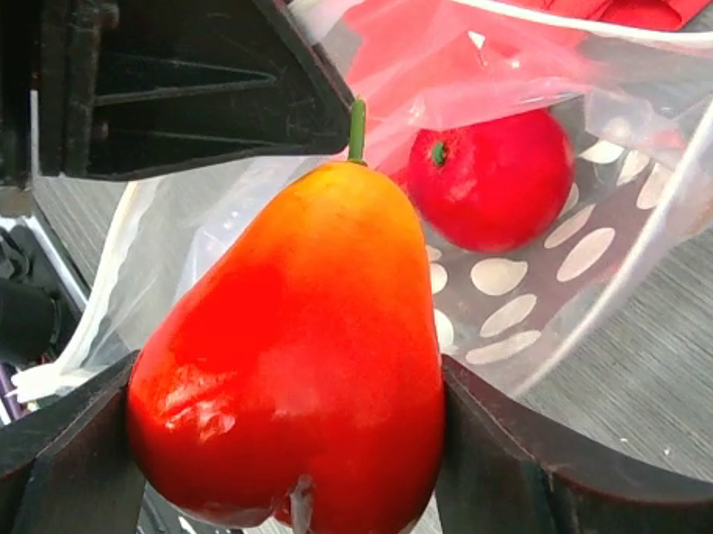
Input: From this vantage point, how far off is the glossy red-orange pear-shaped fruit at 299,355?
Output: The camera is 4.1 in from the glossy red-orange pear-shaped fruit at 299,355.
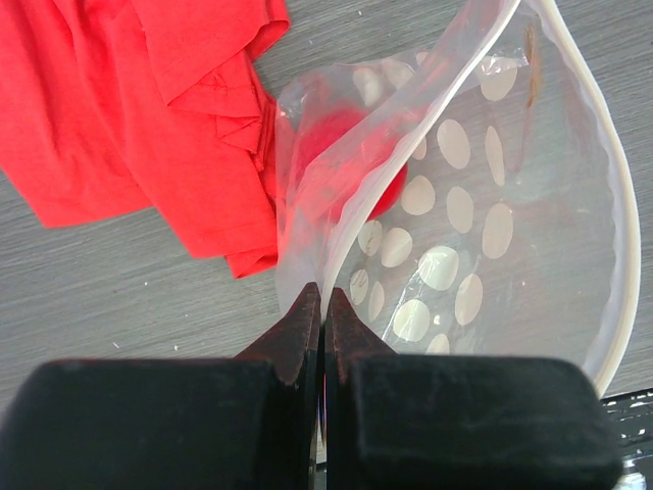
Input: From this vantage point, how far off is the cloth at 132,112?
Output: The camera is 11.8 in from the cloth at 132,112.
